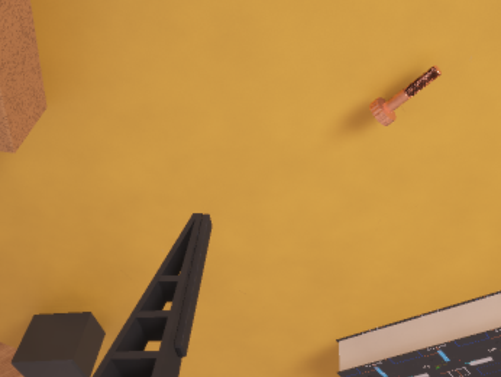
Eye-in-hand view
Could you estimate how far the spot at pixel (78, 163) is from the fingertips of the gripper? Use millimeters. A rough figure will do. Digits only. 212
Tell me if the book at (461, 358) is further right than the fingers. Yes.
How far must the jaws travel forward to reach the level of the bolt at (387, 108)? Use millimeters. A rough figure will do. Digits only. 108
What is the projected distance from the fingertips to the spot at pixel (188, 215) along the approach direction? Use millimeters. A rough figure will do. Digits only. 118
